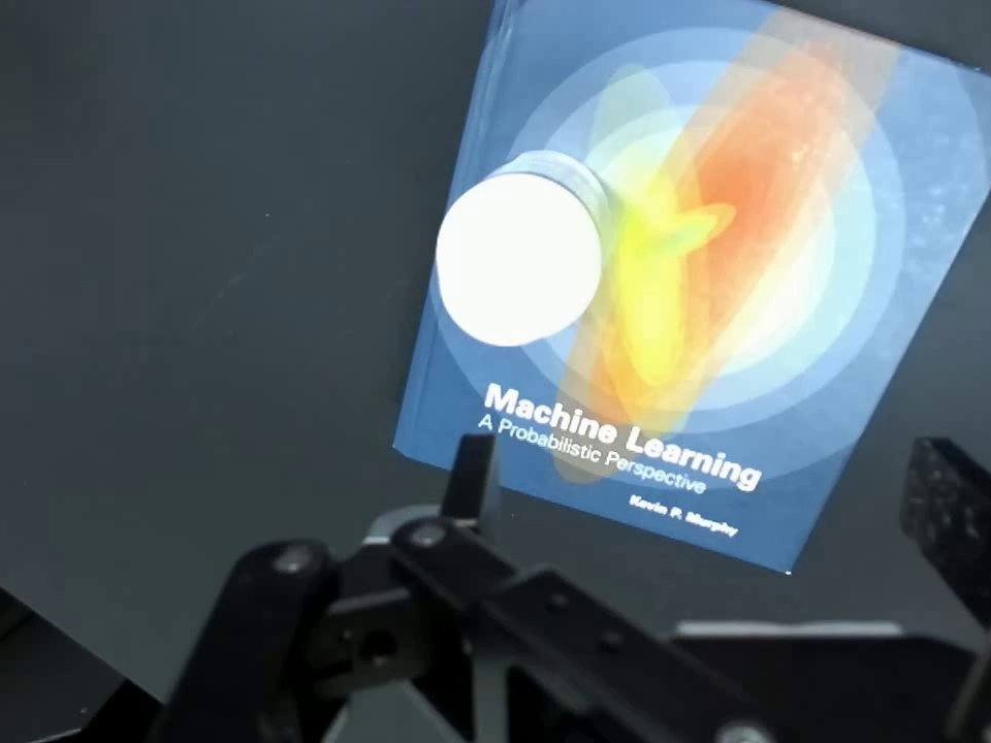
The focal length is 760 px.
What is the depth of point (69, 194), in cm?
38.7
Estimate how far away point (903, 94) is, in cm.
29.3
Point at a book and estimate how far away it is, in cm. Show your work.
Location: (728, 166)
Opposite edges: (451, 187), (915, 331)
Apparent span = √((915 - 451)² + (331 - 187)²) = 486 px
Real span ≈ 21.2 cm
Distance from the camera = focal length · real span / apparent span = 760 · 21.2 / 486 = 33.2 cm
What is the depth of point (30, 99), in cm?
37.0
